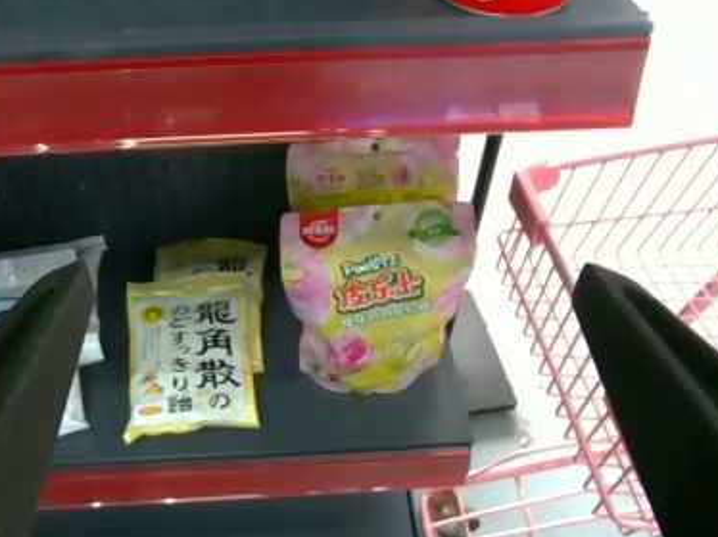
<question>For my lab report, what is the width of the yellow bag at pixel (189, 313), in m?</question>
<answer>Around 0.120m, I'd say.</answer>
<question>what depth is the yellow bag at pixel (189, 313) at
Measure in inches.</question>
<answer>Depth: 26.6in.</answer>
